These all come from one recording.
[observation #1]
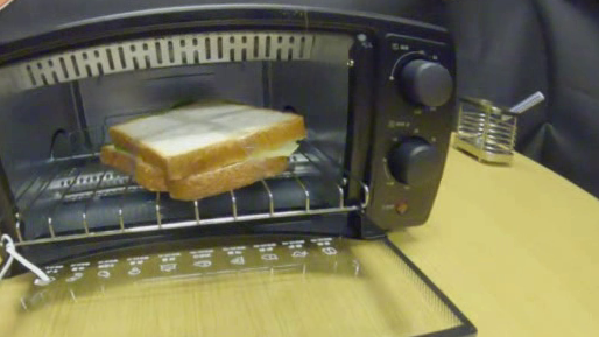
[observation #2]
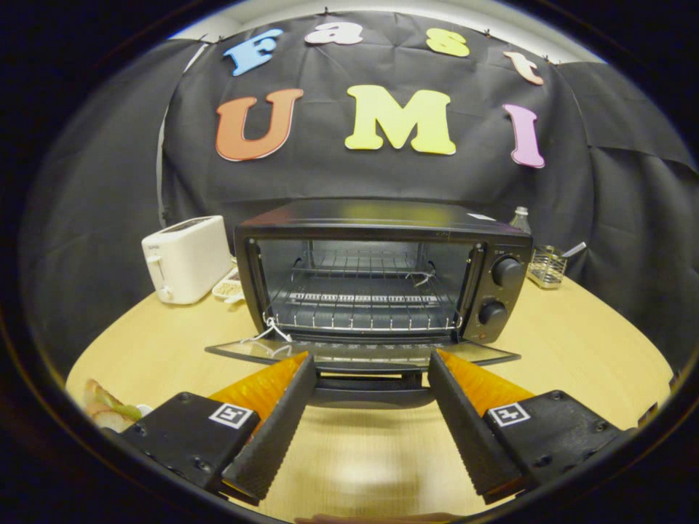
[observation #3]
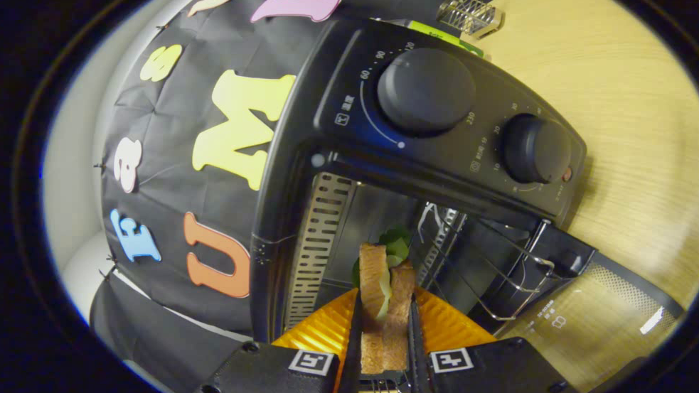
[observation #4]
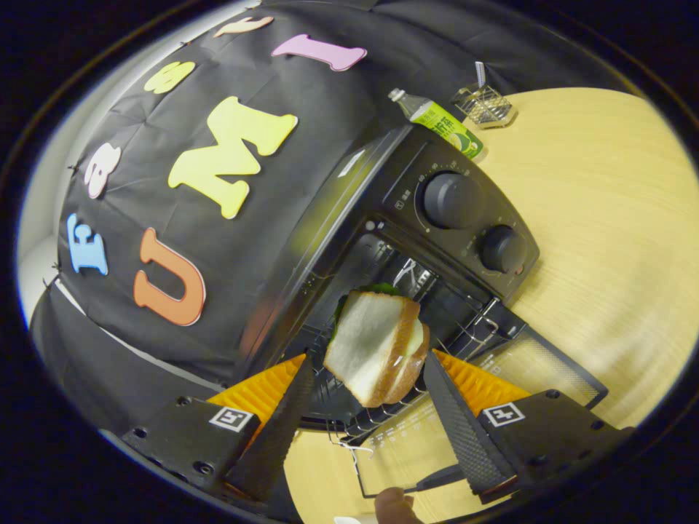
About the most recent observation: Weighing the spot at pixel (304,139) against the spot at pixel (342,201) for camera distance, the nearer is the spot at pixel (342,201).
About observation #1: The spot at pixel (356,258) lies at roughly two hundred eighty-four millimetres from the camera.
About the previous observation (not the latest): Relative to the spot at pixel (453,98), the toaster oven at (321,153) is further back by twenty-one millimetres.
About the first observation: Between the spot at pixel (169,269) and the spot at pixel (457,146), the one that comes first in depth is the spot at pixel (169,269).
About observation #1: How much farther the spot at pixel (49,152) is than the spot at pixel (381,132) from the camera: fifty-one millimetres.
